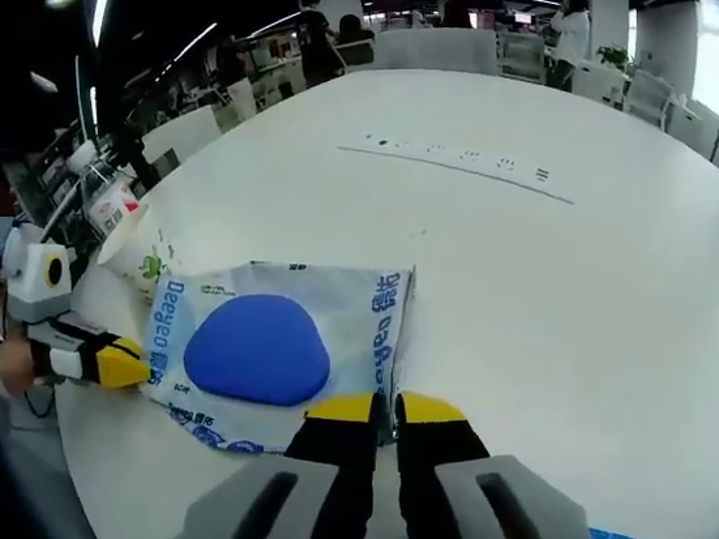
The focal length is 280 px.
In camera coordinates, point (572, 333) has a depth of 12.8 centimeters.
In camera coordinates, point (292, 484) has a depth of 5.5 centimeters.
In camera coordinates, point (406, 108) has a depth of 41.7 centimeters.
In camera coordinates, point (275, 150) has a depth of 39.5 centimeters.
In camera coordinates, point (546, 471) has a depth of 8.5 centimeters.
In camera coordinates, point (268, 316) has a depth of 17.2 centimeters.
